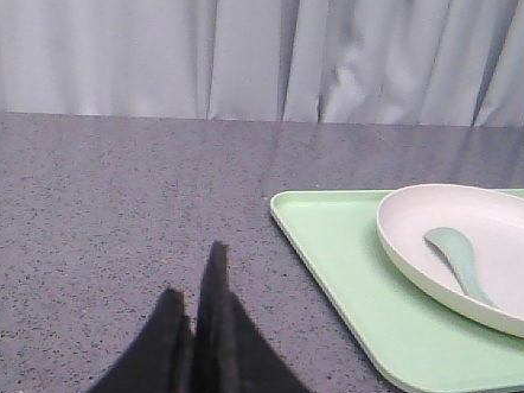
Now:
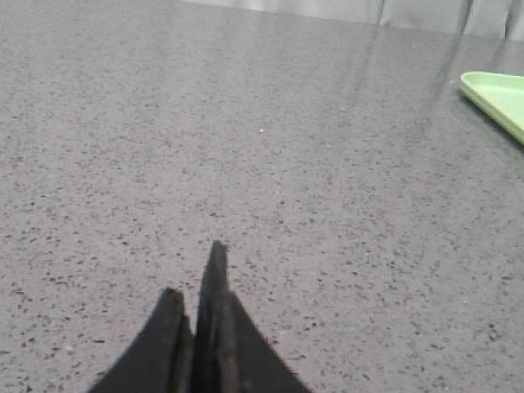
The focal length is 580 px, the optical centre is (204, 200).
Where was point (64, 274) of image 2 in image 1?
out of view
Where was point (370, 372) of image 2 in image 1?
out of view
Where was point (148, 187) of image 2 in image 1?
out of view
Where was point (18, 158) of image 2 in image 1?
out of view
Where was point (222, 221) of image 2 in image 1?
out of view
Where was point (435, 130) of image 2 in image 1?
[245, 274]
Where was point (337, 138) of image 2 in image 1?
hidden
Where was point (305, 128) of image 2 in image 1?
[126, 298]
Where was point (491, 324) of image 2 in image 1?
out of view
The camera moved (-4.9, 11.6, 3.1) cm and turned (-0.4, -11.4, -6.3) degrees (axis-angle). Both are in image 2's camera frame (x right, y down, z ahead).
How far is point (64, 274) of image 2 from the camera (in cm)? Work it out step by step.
In image 1: out of view, so can't triangulate
Depth by eye ~ 23.2 cm
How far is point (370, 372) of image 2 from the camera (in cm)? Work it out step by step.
In image 1: out of view, so can't triangulate
Depth by eye ~ 20.5 cm
